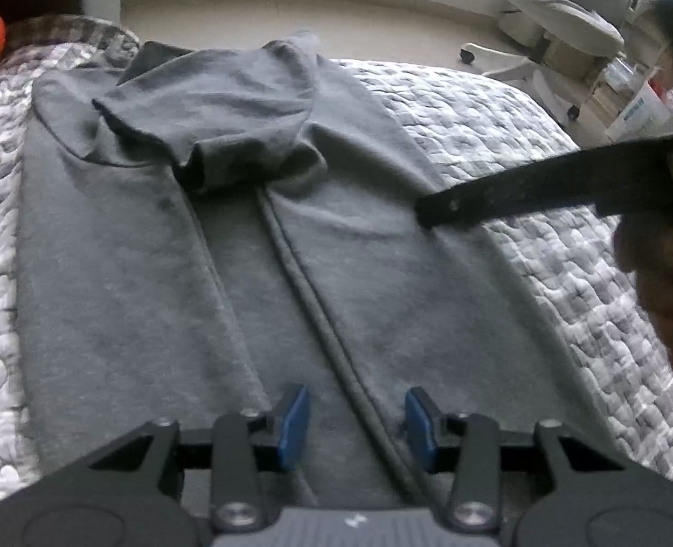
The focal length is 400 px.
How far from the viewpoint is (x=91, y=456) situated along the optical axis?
71mm

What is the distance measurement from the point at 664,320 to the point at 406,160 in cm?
18.6

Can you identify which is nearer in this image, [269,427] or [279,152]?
[269,427]

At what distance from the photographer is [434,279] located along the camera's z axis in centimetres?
21.4

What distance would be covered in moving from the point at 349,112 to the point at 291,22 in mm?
1511

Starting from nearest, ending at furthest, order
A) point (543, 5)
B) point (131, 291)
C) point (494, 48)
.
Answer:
point (131, 291), point (543, 5), point (494, 48)

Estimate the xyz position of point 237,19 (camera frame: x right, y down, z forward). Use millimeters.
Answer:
(-422, -1073, 1415)

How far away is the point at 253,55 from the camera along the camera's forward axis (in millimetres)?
323

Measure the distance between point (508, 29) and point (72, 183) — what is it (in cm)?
244.7

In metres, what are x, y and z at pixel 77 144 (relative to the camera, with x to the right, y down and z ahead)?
(-0.170, -0.087, 0.215)

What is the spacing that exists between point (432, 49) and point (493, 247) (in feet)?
5.405

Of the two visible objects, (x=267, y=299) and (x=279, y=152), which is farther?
(x=279, y=152)

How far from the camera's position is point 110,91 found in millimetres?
238

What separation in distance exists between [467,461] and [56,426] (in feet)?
0.509

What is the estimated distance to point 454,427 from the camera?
4.03 inches

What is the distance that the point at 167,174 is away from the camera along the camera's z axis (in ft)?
0.691

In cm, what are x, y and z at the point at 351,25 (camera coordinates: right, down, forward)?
(5.1, -109.5, 152.9)

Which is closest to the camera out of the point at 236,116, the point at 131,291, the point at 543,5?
the point at 131,291

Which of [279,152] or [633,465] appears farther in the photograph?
[279,152]

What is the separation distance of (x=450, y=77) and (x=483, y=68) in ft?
4.532

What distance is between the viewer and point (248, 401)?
6.13 inches

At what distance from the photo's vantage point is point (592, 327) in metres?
0.225

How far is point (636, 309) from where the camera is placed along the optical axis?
0.803ft
